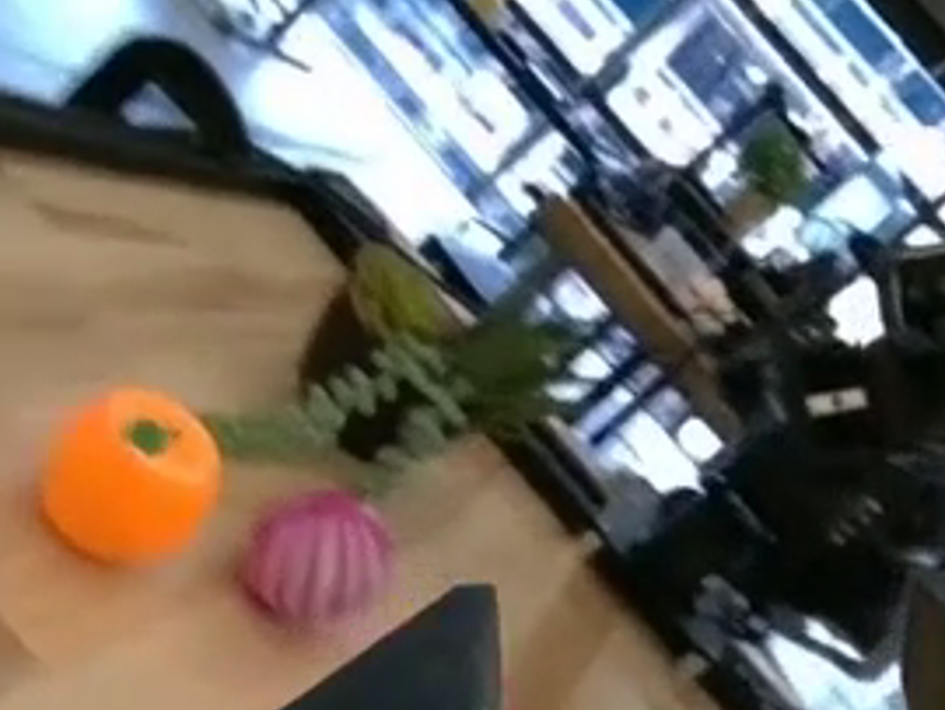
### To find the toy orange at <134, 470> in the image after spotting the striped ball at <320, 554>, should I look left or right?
left

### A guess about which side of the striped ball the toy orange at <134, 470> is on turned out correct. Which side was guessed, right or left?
left

